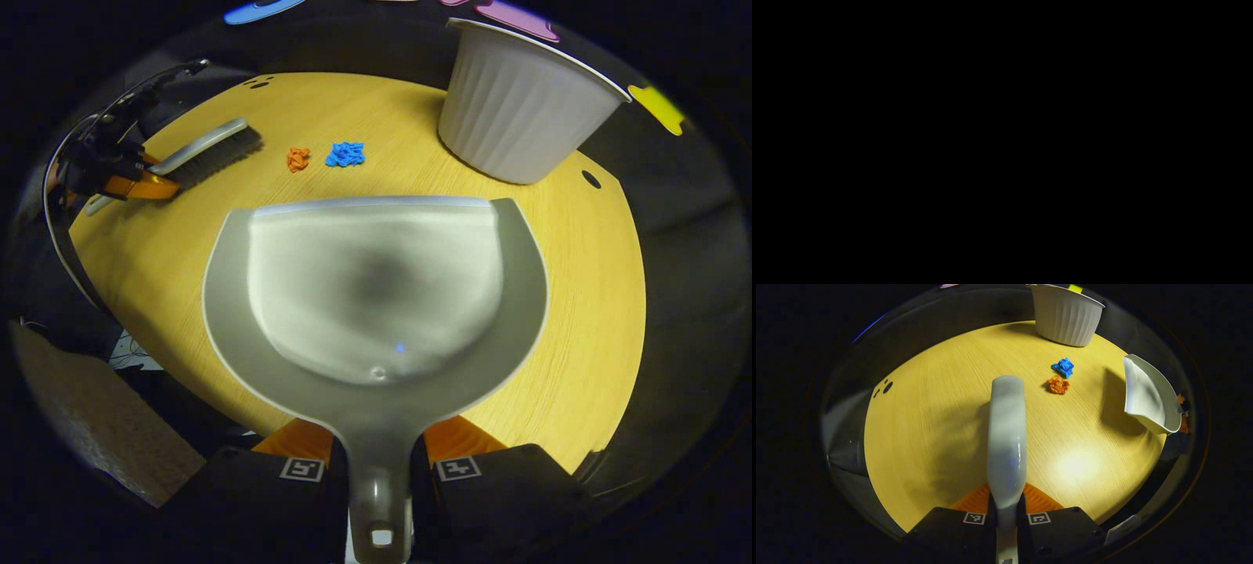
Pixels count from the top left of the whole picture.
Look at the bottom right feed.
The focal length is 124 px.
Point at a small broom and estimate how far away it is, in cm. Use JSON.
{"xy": [1006, 432], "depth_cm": 10.7}
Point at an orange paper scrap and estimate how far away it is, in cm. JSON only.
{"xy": [1058, 384], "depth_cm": 17.1}
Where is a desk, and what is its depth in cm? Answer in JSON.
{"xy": [931, 420], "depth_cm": 19.0}
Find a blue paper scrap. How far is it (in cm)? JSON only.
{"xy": [1063, 368], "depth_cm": 18.9}
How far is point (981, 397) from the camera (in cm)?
19.6
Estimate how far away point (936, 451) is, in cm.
17.0
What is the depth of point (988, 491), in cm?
11.0
